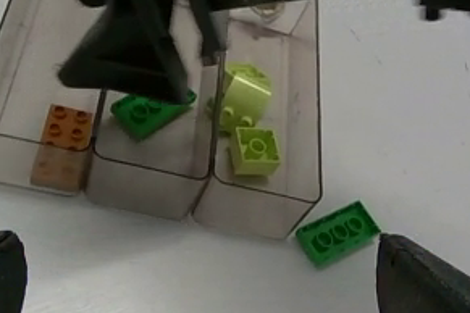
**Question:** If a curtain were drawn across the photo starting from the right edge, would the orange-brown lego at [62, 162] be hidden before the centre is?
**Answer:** No

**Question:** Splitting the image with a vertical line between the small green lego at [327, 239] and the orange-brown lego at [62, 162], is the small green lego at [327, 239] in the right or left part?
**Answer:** Right

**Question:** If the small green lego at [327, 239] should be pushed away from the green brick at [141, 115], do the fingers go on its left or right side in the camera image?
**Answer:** Left

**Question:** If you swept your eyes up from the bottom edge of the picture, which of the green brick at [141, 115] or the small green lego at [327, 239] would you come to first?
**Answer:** The small green lego

